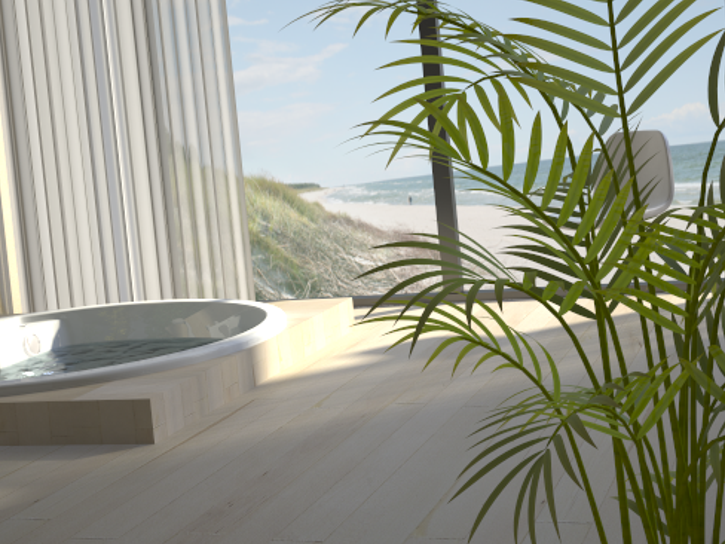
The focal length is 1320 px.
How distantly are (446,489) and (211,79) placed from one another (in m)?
3.18

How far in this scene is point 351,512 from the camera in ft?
9.41

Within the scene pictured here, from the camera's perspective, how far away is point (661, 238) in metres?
1.42

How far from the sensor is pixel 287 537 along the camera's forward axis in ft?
9.01

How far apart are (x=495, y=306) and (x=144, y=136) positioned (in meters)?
1.74

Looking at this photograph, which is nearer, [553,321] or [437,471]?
[437,471]

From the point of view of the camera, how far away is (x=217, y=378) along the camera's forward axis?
403cm

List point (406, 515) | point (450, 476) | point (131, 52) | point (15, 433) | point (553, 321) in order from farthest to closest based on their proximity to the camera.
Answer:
point (131, 52) → point (553, 321) → point (15, 433) → point (450, 476) → point (406, 515)

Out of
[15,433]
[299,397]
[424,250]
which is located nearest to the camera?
[15,433]

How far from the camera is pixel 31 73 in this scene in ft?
19.8

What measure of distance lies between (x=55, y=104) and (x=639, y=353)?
3.06 metres

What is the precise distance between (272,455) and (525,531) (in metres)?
0.95

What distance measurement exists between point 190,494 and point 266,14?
1261 centimetres

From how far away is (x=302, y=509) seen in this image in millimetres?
2927

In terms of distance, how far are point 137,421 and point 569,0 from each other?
41.1 ft

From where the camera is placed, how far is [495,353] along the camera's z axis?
5.45 feet

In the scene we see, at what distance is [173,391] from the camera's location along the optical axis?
12.4 feet

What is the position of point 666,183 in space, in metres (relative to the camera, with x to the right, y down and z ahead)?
(1.13, -0.33, 4.83)

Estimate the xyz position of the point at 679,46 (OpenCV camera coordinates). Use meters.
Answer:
(3.69, -2.61, 15.03)

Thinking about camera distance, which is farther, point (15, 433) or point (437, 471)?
point (15, 433)

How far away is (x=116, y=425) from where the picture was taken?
12.1 ft

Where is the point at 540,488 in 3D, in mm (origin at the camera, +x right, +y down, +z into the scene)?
(387, 468, 2896)

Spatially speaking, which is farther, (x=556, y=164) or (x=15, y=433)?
(x=15, y=433)
